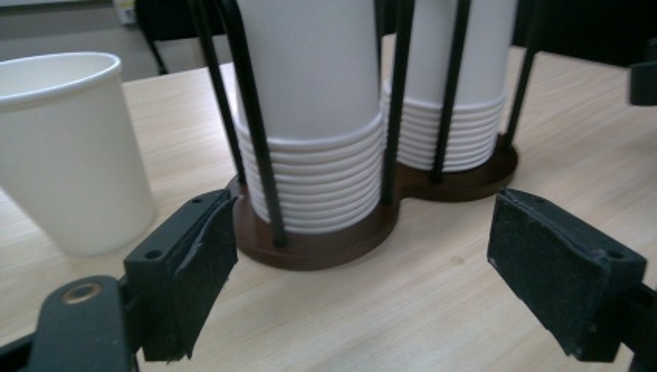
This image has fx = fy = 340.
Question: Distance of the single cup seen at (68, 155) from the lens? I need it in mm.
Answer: about 146 millimeters

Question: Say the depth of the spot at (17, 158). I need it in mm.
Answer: about 138 millimeters

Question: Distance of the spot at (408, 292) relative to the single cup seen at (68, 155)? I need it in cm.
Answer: about 16.4 centimeters

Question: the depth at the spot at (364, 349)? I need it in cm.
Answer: about 13.5 centimeters

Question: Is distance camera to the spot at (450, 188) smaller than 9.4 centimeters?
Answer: nope

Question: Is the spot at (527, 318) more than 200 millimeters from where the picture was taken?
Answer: nope

